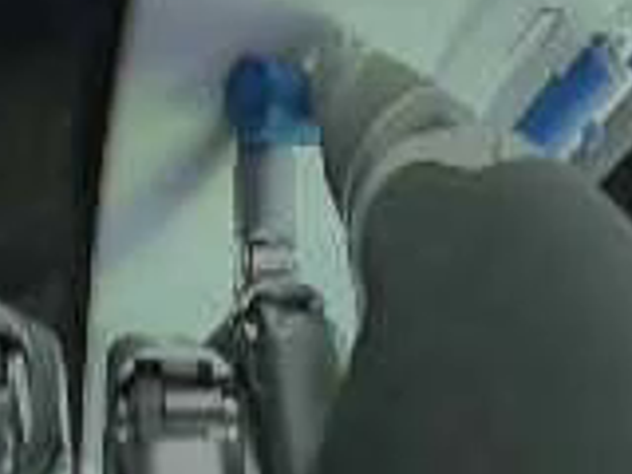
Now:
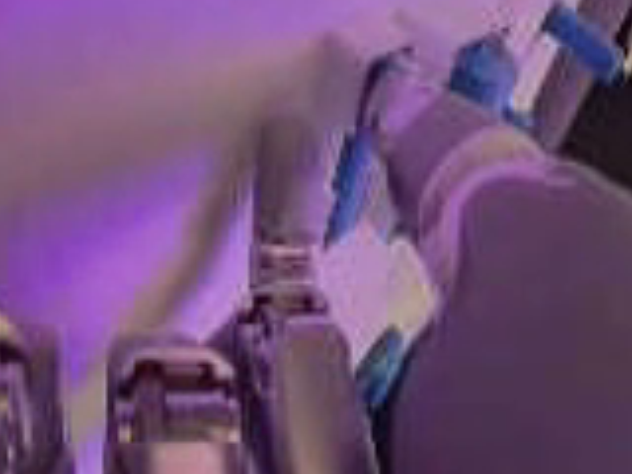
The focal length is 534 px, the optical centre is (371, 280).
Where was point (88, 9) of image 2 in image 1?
out of view
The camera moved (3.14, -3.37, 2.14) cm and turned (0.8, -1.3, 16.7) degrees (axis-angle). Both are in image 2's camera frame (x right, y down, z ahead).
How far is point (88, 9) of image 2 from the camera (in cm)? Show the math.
In image 1: out of view, so can't triangulate
Estimated depth ~ 6.8 cm
